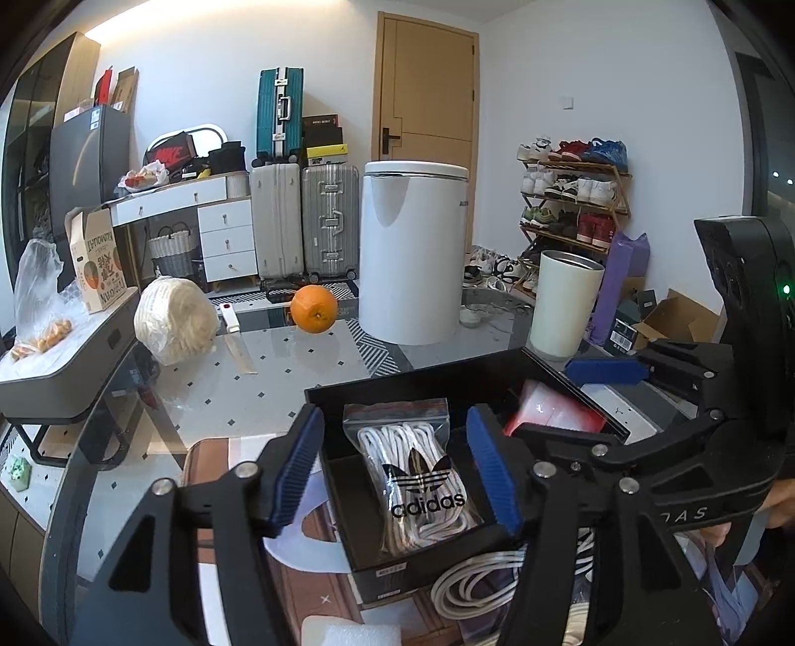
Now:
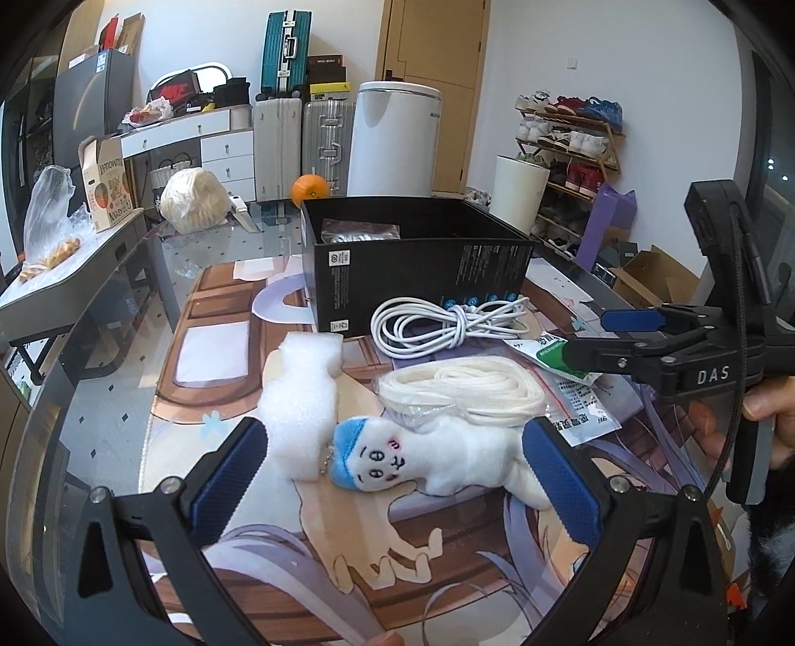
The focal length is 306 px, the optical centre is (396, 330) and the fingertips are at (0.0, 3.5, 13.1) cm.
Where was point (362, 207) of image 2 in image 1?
[396, 386]
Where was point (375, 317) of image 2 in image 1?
[438, 585]
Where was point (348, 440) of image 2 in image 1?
out of view
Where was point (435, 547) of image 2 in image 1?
out of view
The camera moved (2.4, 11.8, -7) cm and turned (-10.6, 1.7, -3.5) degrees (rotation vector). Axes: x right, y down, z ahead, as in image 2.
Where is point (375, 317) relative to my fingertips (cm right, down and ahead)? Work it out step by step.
In image 1: (438, 585)
Lens distortion: too large to triangulate
Depth by eye ≈ 20.8 cm
Right of the camera = (x − centre x) × depth / focal length = (375 − 396) × 20.8 / 306 = -1.4 cm
Down from the camera = (y − centre y) × depth / focal length = (317 − 330) × 20.8 / 306 = -0.9 cm
From the fingertips = (right, down, depth) − fingertips = (-1.4, -0.9, 20.8) − (0.0, 3.5, 13.1) = (-1.4, -4.4, 7.7) cm
Between the fingers? no
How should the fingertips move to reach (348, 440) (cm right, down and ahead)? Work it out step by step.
In image 1: out of view, so can't triangulate
Depth by eye ≈ 12.5 cm
Right of the camera ≈ -2.1 cm
Down from the camera ≈ 4.8 cm
From the fingertips = (right, down, depth) − fingertips = (-2.1, 4.8, 12.5) − (0.0, 3.5, 13.1) = (-2.1, 1.3, -0.6) cm
Between the fingers? maybe
